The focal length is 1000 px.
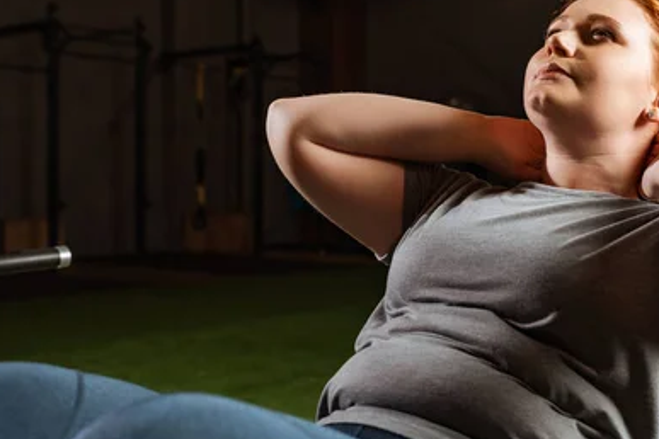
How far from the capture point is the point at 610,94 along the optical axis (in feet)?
3.44

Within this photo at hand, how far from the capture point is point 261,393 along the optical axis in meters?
2.96

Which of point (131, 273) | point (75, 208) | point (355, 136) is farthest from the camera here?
point (75, 208)

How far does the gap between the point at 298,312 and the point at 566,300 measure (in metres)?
3.84

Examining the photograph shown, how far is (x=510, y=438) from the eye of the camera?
0.92 meters

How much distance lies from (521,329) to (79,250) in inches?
301

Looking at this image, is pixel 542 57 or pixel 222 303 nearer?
pixel 542 57

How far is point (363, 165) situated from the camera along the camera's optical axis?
1.21 m

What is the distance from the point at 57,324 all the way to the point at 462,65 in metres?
5.76

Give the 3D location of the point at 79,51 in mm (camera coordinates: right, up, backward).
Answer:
(-2069, 1389, -8325)

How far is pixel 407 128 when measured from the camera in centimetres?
119

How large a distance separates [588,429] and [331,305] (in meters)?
4.10

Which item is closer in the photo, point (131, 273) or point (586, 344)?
point (586, 344)

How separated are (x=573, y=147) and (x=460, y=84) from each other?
8.31 m

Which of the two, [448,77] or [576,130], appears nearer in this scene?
[576,130]

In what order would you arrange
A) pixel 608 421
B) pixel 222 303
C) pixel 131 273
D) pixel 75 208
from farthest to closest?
pixel 75 208, pixel 131 273, pixel 222 303, pixel 608 421

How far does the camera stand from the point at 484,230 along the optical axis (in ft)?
3.49

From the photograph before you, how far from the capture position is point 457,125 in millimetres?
1174

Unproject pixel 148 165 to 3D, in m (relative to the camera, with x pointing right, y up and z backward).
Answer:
(-1.58, 0.47, -8.84)

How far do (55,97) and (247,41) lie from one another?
2.82m

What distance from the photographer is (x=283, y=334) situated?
161 inches

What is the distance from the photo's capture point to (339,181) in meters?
1.20

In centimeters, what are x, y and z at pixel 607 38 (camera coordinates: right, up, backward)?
(30, 20, -106)
